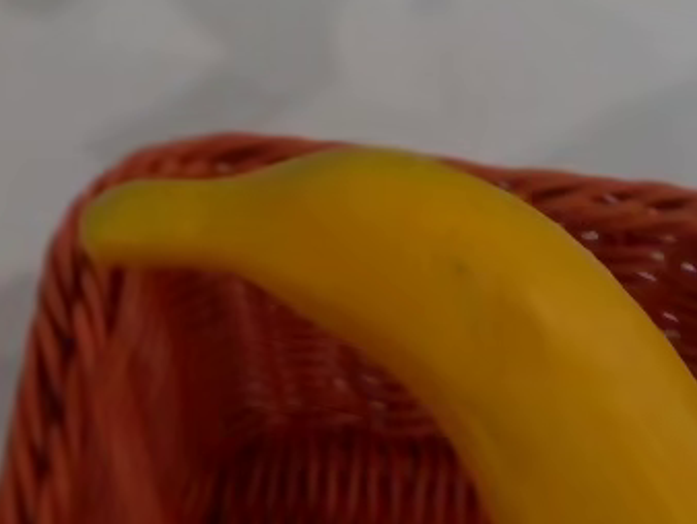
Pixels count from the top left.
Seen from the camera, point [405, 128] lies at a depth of forty centimetres.
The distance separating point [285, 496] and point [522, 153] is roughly fourteen centimetres.
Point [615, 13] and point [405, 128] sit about nine centimetres from each other.
